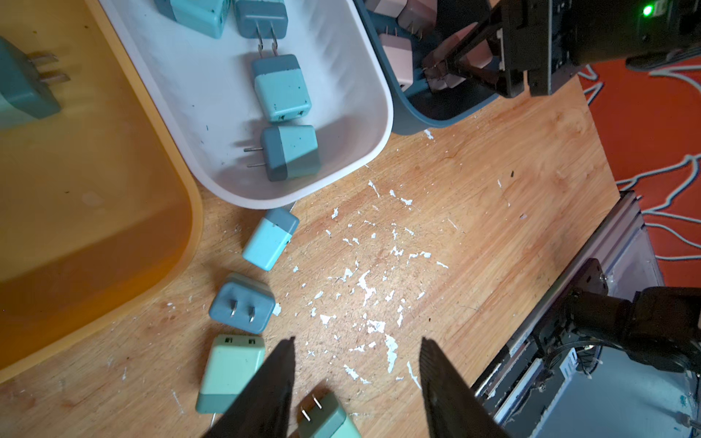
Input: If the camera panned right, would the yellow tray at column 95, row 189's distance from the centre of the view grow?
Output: Yes.
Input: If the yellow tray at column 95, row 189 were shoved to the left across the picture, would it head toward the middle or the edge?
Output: The edge.
